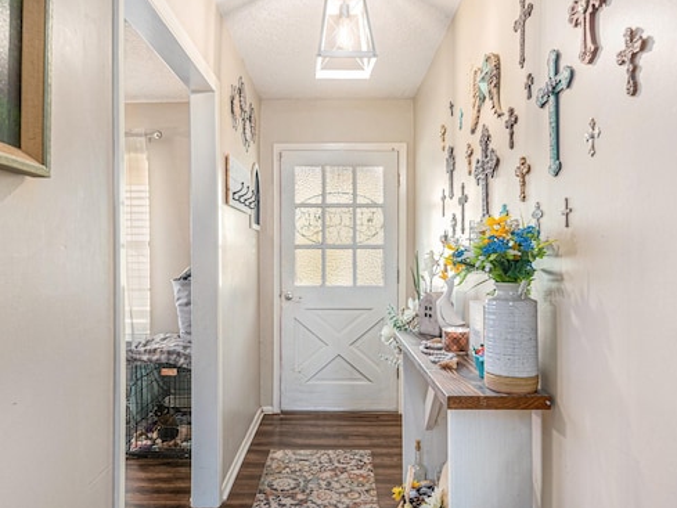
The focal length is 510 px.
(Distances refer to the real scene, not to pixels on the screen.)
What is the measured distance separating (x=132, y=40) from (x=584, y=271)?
8.87 ft

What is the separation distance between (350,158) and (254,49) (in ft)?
4.06

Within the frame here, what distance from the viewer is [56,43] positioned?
0.99 m

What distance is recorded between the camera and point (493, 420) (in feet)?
4.79

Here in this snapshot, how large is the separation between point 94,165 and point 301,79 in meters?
2.58

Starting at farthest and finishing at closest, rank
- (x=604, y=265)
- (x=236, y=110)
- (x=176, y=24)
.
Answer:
(x=236, y=110) → (x=176, y=24) → (x=604, y=265)

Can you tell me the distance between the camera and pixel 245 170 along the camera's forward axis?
322cm

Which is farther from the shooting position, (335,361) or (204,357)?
(335,361)

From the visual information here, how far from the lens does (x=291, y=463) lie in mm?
2970

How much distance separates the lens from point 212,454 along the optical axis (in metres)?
2.44

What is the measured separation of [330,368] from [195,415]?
66.0 inches

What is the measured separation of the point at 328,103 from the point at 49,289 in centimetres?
329

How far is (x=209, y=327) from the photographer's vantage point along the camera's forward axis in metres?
2.43

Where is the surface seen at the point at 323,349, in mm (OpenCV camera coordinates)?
(-123, 745, 3981)

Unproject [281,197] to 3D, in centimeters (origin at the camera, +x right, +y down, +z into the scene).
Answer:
(-45, -44, 394)

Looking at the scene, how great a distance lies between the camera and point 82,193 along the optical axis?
1.10 meters

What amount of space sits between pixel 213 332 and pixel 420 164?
2.03 meters

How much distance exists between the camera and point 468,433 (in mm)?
1454

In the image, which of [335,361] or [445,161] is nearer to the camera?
[445,161]

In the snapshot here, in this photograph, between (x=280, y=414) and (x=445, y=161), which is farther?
(x=280, y=414)

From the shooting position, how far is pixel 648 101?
973mm

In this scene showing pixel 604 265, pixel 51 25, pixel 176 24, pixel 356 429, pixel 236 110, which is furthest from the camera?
pixel 356 429

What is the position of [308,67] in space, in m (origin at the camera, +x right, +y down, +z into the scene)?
(-0.20, -1.21, 3.28)
